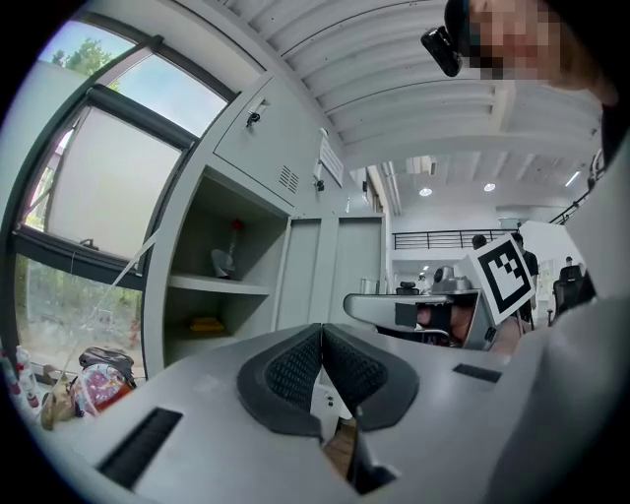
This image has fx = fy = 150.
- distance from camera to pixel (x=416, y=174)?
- 414.9 cm.
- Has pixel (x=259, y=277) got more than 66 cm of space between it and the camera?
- No.
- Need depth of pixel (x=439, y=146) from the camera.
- 109.1 cm.
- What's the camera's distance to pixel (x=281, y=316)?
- 35.6 cm.
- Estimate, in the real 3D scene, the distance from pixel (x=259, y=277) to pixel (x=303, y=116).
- 61.1 cm.
